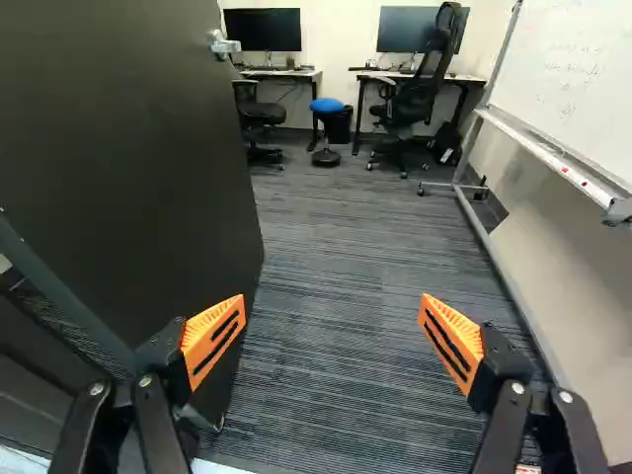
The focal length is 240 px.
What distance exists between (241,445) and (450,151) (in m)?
2.900

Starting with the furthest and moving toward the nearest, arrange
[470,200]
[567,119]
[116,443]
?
[470,200]
[567,119]
[116,443]

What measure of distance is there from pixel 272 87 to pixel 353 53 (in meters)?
1.062

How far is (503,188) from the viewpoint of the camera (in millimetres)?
1793

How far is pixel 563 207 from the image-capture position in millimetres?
1065

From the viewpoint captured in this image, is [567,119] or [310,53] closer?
[567,119]

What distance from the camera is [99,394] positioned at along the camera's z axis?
0.097 metres

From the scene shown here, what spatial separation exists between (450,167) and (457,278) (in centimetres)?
173.0

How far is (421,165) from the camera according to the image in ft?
8.505

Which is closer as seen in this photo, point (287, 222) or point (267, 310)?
point (267, 310)

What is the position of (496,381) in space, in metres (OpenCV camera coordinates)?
(0.078, 0.061, 0.106)

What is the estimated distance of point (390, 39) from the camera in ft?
7.633

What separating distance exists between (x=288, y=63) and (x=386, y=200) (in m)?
2.100

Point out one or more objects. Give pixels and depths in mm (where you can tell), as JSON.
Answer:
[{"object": "door", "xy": [138, 127]}, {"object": "wheeled stand", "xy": [572, 79], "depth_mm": 896}, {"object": "blue stool", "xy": [328, 106], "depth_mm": 2133}]

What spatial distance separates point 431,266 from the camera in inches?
56.13

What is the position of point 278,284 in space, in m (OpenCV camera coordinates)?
(-0.253, 0.208, 1.305)

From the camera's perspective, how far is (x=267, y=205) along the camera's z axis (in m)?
1.907

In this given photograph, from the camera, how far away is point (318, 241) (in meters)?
1.590
